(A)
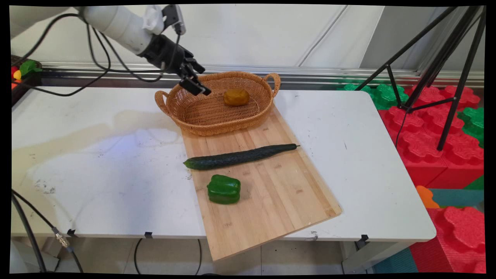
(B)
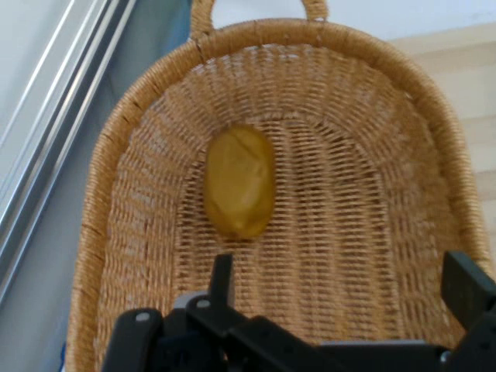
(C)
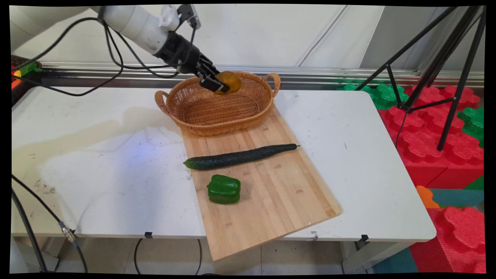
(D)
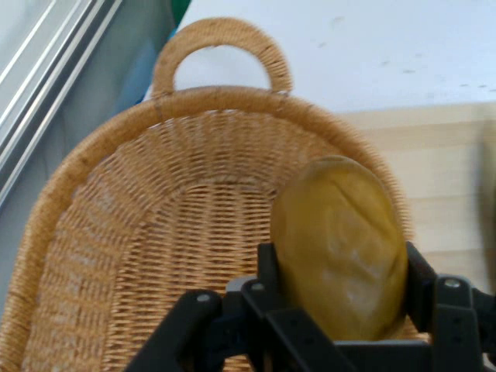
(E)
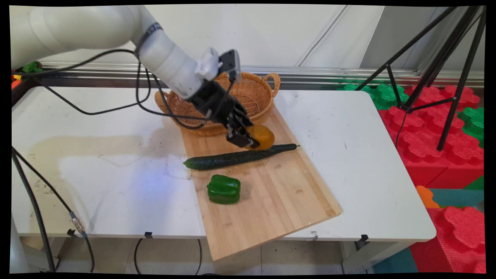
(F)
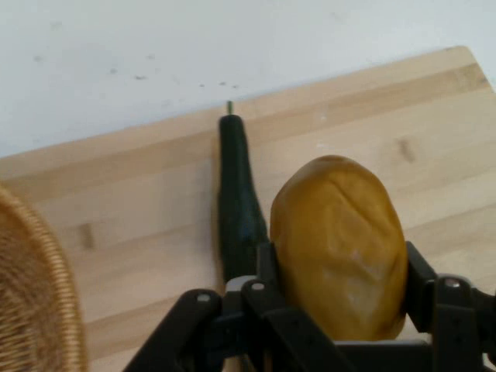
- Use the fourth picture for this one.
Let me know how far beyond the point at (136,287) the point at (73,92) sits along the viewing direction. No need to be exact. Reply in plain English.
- The point at (73,92) sits deeper in the scene than the point at (136,287), by 27 centimetres.
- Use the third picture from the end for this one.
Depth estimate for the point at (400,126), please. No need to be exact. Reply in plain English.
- The depth at the point at (400,126) is 43 centimetres.
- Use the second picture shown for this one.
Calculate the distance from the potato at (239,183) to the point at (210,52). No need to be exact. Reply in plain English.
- The straight-line distance between the potato at (239,183) and the point at (210,52) is 12 centimetres.
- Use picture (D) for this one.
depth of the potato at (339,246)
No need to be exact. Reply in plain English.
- The potato at (339,246) lies at roughly 15 centimetres from the camera.
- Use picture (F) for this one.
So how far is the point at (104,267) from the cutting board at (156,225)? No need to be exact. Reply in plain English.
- The distance of the point at (104,267) from the cutting board at (156,225) is about 5 centimetres.
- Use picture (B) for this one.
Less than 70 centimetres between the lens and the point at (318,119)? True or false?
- True
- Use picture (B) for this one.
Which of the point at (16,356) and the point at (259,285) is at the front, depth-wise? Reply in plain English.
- Of the two, the point at (16,356) and the point at (259,285), the one nearest the camera is the point at (259,285).
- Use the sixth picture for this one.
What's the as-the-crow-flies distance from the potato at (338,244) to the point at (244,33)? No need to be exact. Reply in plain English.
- Taking depth into account, the potato at (338,244) and the point at (244,33) are 33 centimetres apart.
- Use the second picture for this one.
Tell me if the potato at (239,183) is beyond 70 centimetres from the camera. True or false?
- False
